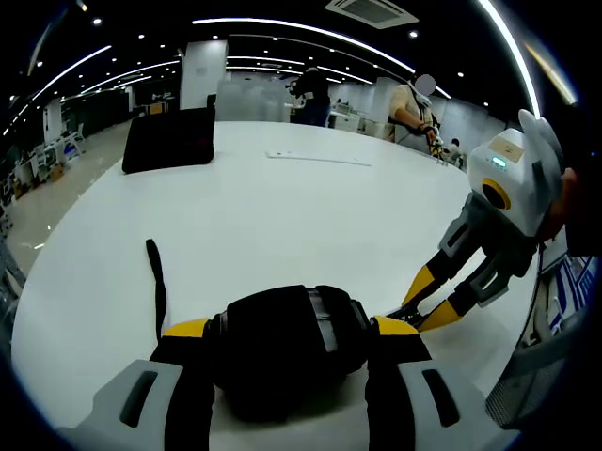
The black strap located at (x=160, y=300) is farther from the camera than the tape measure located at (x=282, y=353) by 7 centimetres.
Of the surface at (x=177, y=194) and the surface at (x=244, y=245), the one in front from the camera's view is the surface at (x=244, y=245).
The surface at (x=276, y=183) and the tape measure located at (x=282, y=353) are 32 centimetres apart.
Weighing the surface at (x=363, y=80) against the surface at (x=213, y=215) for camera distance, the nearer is the surface at (x=213, y=215).
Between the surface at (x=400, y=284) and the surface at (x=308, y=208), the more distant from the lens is the surface at (x=308, y=208).
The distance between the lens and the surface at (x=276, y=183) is 36 centimetres.
